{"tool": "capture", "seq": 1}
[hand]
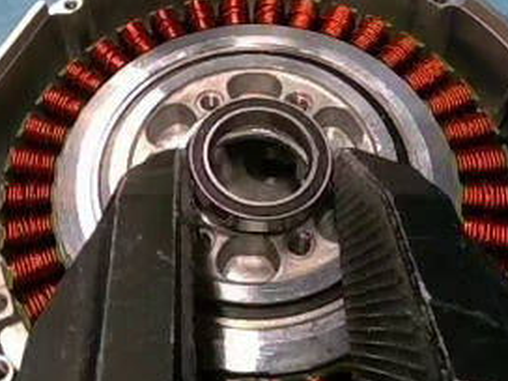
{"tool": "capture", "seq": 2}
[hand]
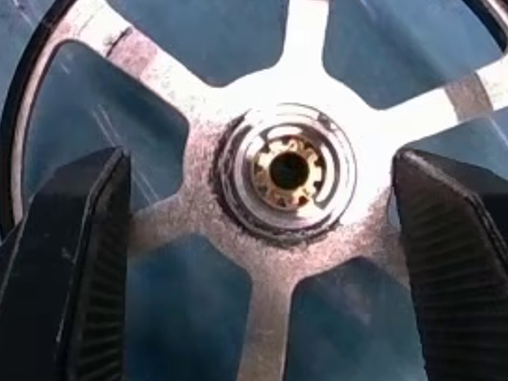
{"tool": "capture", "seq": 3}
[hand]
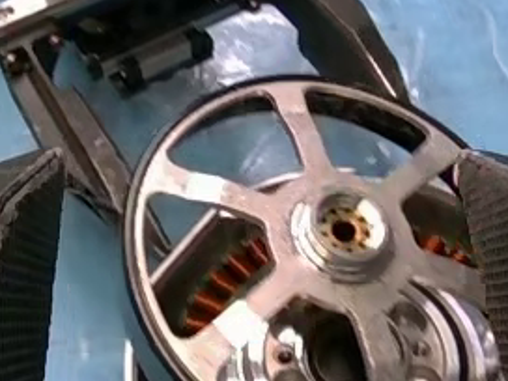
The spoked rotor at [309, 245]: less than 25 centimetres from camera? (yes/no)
Yes.
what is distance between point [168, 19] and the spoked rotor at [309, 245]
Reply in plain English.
Somewhere around 12.9 centimetres.
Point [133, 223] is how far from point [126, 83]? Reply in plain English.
The distance is about 12.2 centimetres.
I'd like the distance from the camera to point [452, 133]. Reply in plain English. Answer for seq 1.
Roughly 11.7 centimetres.
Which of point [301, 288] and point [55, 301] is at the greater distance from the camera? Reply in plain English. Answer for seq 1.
Point [301, 288], by depth.
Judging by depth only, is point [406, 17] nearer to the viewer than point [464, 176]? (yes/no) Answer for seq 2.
No.
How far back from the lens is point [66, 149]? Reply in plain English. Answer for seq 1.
Depth: 11.5 centimetres.
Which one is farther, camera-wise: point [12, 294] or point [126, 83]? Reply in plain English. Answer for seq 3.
Point [126, 83] is deeper.
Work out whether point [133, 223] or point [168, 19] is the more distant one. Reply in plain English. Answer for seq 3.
Farther: point [168, 19]
